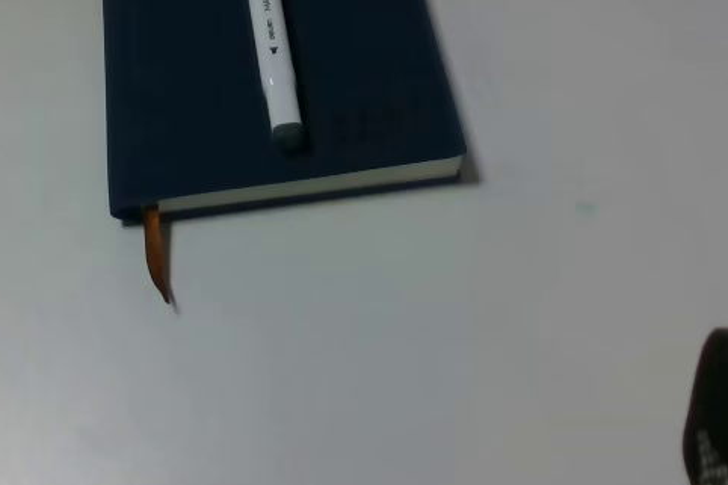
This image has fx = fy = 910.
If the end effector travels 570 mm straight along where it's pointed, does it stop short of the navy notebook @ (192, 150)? no
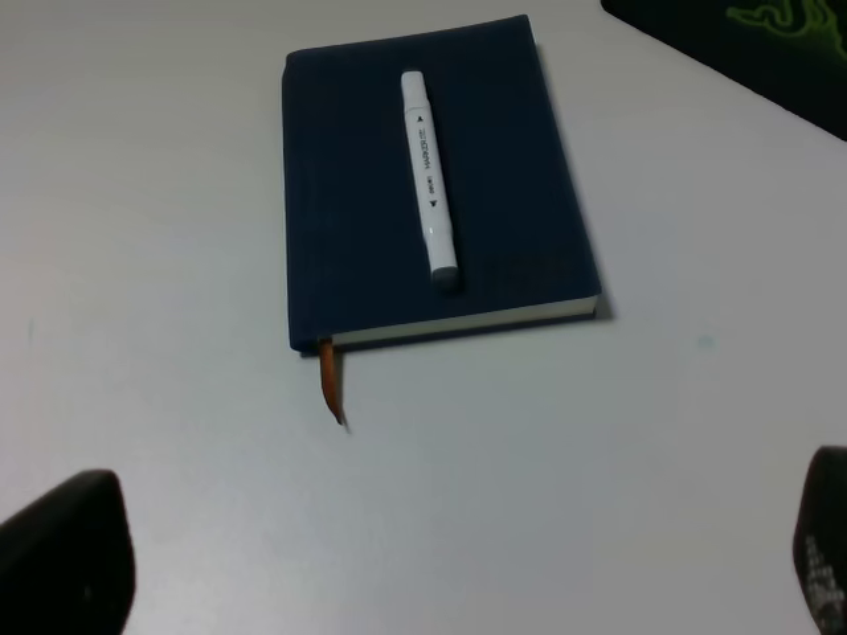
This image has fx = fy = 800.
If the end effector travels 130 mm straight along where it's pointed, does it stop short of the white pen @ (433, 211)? yes
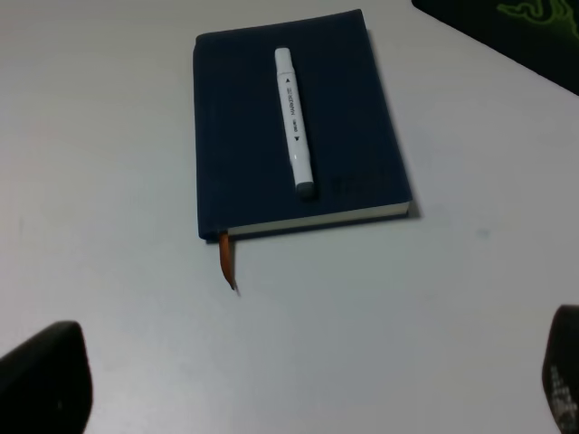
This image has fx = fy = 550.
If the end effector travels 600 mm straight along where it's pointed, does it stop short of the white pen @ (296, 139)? no
